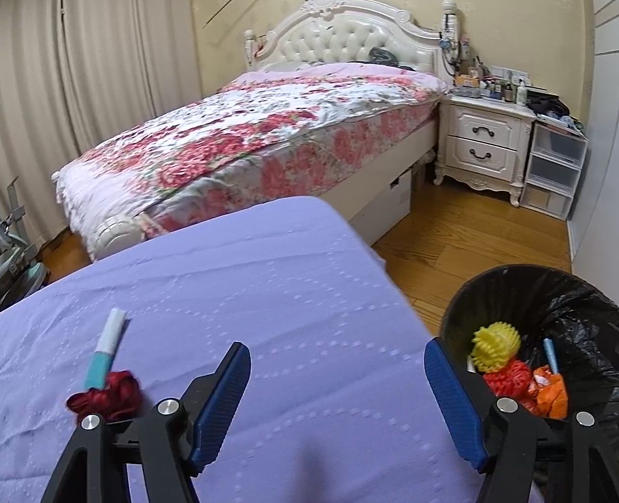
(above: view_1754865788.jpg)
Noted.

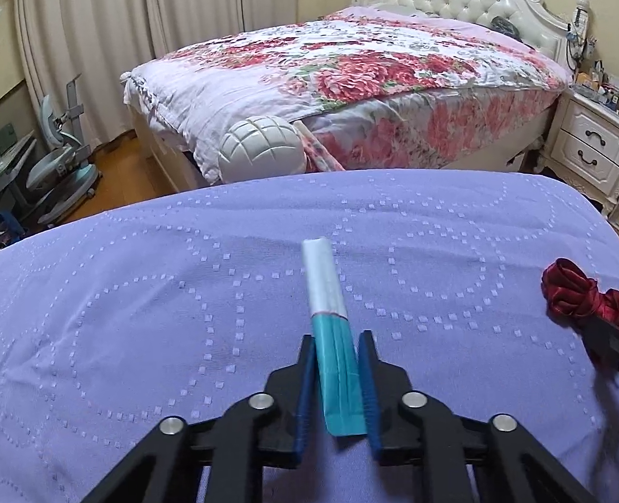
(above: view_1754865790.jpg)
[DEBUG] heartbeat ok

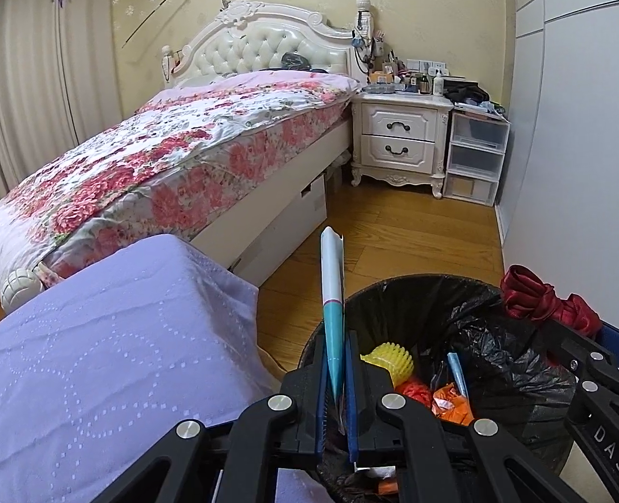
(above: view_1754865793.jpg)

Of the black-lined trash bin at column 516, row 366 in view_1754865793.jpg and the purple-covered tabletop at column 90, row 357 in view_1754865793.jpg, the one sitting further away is the black-lined trash bin.
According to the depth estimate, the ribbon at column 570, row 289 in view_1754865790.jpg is 0.11 m from the camera.
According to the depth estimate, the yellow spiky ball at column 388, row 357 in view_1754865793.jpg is 0.28 m from the camera.
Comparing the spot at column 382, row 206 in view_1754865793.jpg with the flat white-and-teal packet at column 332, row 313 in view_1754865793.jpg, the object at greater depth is the spot at column 382, row 206 in view_1754865793.jpg.
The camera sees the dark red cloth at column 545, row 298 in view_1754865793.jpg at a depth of 0.12 m.
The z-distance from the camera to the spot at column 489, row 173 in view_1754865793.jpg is 1.38 m.
